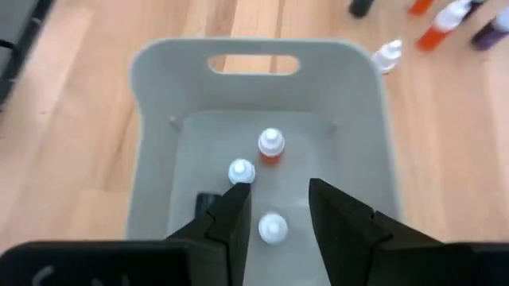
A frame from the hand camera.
The axial distance from the jaws to the white nozzle cap at x=241, y=170 is 6.4 cm.
To line the gripper up with the white nozzle cap at x=241, y=170, it needs to move 2.1 cm left.
